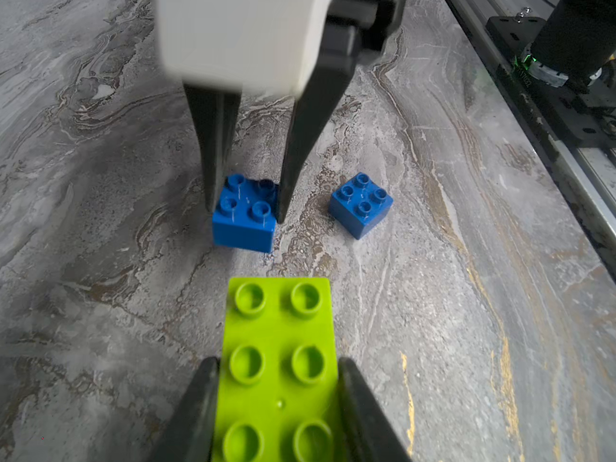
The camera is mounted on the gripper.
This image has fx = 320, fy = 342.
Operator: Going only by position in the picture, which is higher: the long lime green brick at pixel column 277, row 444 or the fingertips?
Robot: The fingertips.
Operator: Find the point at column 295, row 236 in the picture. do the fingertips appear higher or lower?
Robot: Lower.
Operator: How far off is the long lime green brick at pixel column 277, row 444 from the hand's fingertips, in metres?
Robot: About 0.02 m.
